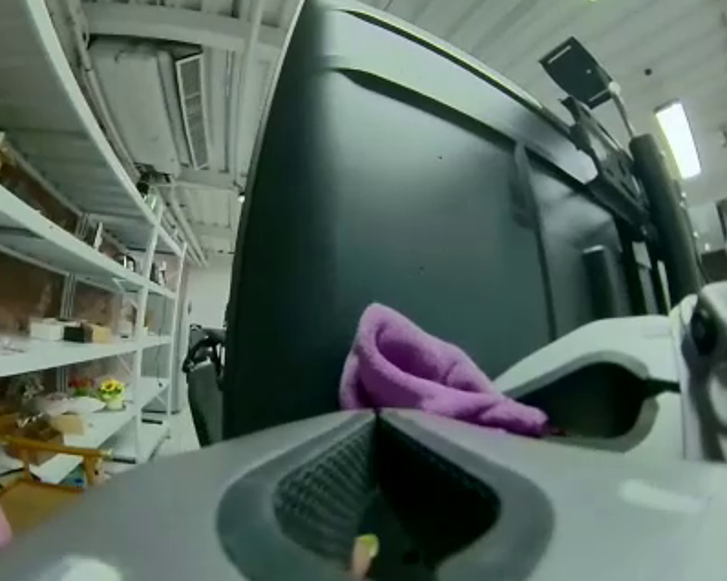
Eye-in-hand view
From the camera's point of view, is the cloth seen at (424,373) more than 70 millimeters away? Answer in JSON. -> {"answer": true}
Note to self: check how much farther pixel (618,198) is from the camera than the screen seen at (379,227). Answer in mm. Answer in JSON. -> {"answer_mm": 45}
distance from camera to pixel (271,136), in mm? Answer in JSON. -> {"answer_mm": 201}
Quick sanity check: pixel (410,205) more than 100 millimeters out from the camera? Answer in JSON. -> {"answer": true}
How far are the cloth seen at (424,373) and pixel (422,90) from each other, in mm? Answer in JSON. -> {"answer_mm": 284}
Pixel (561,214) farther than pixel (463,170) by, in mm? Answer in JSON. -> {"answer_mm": 66}
